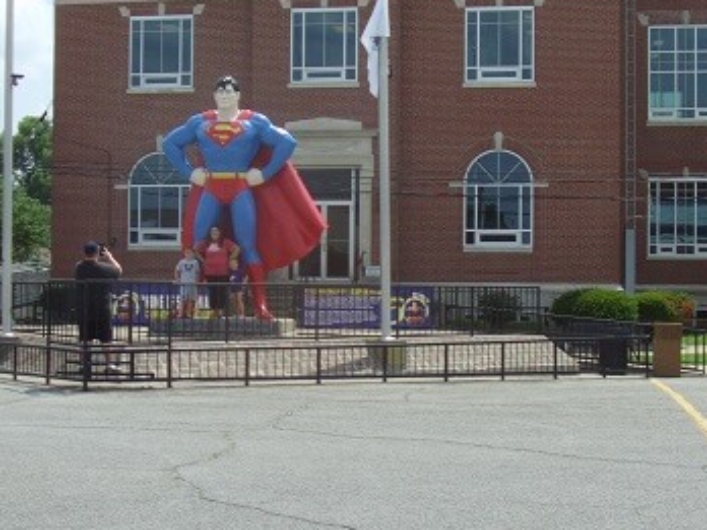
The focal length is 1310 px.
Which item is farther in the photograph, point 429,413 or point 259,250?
point 259,250

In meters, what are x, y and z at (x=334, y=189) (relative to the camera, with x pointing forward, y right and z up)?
(40.51, -0.60, 2.33)

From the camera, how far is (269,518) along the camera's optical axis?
933 centimetres

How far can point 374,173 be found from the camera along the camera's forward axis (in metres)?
40.3

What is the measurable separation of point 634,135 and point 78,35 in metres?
18.6

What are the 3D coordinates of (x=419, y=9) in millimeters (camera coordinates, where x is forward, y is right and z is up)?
(41041, 2063, 8012)

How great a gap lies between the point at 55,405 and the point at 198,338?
715 cm

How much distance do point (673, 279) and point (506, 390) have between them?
2459cm

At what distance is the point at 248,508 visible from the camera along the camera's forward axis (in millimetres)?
9725

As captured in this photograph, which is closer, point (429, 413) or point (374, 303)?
point (429, 413)

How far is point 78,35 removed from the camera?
42686 millimetres

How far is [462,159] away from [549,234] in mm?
3552

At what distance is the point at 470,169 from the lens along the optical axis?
134ft

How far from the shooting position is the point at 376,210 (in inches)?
1569

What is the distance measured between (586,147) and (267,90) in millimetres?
10054

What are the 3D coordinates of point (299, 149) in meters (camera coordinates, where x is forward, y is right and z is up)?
(40.30, -1.66, 3.57)

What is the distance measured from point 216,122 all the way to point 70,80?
15348 millimetres

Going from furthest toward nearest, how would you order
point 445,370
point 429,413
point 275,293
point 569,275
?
point 569,275, point 275,293, point 445,370, point 429,413

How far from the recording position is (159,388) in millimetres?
20409

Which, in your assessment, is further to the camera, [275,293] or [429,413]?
[275,293]

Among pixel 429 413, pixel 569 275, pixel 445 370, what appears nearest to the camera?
pixel 429 413

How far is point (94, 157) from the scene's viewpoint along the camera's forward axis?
4230cm

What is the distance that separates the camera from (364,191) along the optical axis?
4009cm
